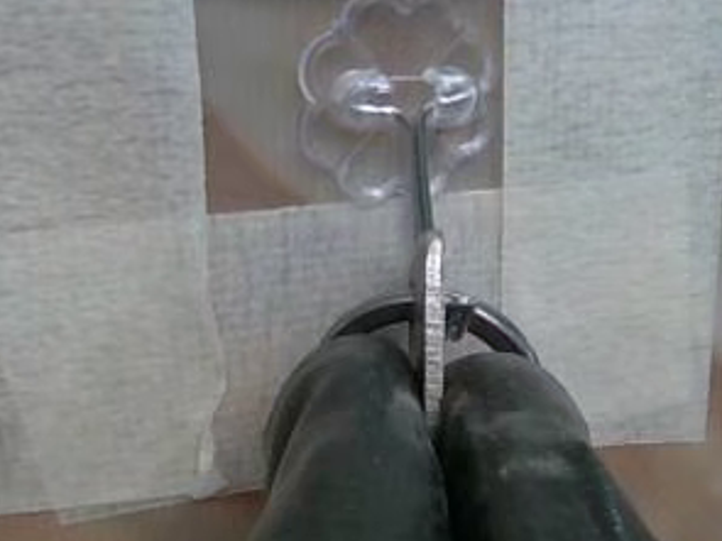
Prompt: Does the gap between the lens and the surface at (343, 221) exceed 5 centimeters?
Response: yes

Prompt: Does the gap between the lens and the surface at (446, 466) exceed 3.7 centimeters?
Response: yes

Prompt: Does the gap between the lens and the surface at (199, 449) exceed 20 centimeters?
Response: no

